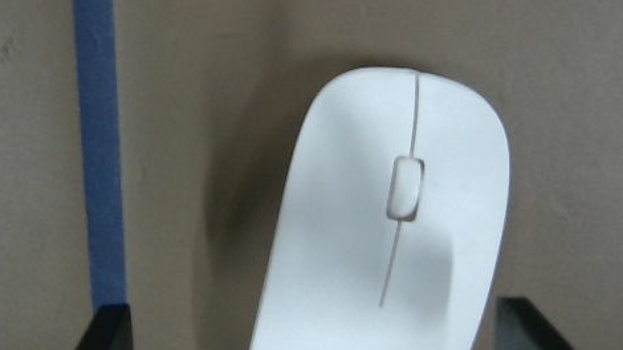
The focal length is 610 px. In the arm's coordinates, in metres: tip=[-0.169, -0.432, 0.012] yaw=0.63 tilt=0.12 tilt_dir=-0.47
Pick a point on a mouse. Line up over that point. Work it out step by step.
Mouse: pixel (386, 252)
Going straight down, the gripper lands at: (309, 316)
Gap right in the image ≈ 0.020 m
Gap up in the image ≈ 0.019 m
Image right, in the arm's axes = (cos(yaw), sin(yaw)) = (cos(0.63), sin(0.63)) = (0.808, 0.589)
Image up, in the arm's axes = (-sin(yaw), cos(yaw)) = (-0.589, 0.808)
Move = gap right × image right + gap up × image up = 0.020 × (0.808, 0.589) + 0.019 × (-0.589, 0.808) = (0.005, 0.027) m
Goal = tip + move = (-0.169, -0.432) + (0.005, 0.027) = (-0.164, -0.405) m
Length of the move = √(0.005² + 0.027²) = 0.027 m
Lined up to begin with (within 0.02 m)? 0.027 ≥ 0.02, so no
